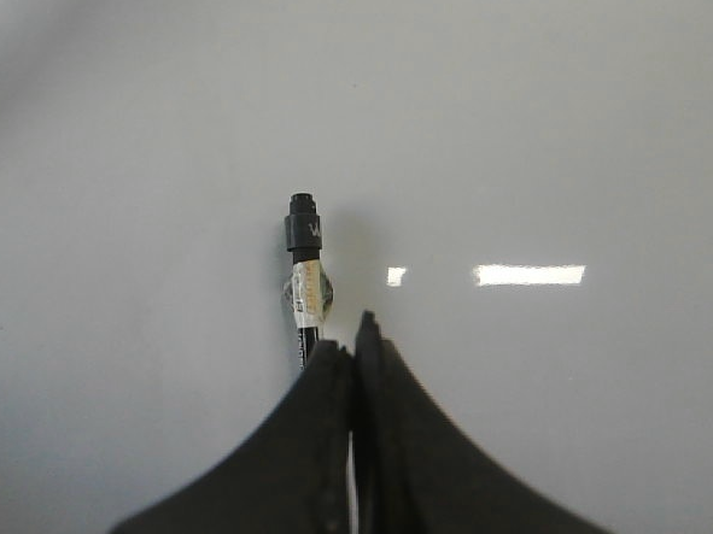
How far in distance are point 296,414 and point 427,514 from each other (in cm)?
3.4

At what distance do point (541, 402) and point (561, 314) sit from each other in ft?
0.183

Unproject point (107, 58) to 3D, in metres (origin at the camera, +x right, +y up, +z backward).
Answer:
(-0.165, 0.139, -0.392)

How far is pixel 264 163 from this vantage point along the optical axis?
38.3 cm

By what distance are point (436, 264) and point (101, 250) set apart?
21.2cm

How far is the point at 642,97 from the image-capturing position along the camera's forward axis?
15.38 inches

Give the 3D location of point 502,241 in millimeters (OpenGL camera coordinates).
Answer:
(93, 16, -378)

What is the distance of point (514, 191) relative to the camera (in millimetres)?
382

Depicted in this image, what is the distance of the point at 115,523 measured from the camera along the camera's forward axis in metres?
0.359

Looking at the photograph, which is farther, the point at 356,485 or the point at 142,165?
the point at 142,165

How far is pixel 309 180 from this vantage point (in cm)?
38.2

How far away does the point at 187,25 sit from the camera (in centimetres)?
39.5

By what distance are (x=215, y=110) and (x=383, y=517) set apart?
1.156 feet

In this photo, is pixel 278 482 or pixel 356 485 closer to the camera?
pixel 278 482

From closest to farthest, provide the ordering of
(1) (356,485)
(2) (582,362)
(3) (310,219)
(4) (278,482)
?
(4) (278,482), (1) (356,485), (3) (310,219), (2) (582,362)

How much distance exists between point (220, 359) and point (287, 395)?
28.2 centimetres

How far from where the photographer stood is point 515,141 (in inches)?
15.22

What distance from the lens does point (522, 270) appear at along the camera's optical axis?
0.376 m

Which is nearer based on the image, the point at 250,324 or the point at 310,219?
the point at 310,219

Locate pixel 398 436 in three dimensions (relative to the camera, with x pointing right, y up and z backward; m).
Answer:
(0.006, -0.024, -0.084)

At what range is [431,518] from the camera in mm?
62

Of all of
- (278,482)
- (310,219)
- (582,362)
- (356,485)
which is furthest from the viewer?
(582,362)

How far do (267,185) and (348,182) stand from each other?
0.052 m
